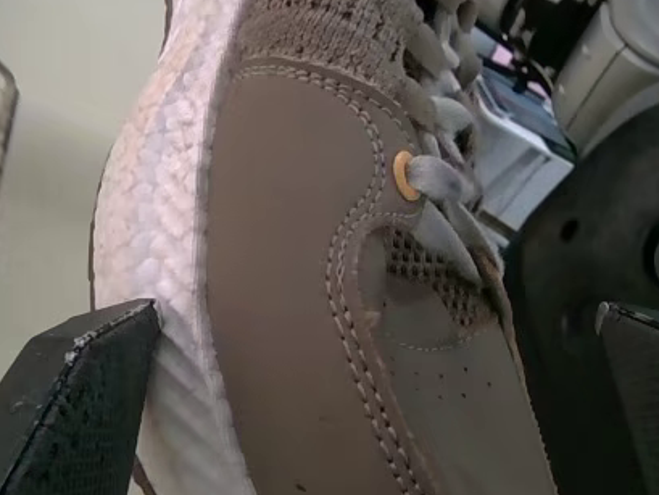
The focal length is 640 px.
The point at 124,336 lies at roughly 8 cm from the camera.
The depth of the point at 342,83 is 12 cm.
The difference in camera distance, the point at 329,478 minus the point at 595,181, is -19 cm.
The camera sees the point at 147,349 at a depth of 9 cm.
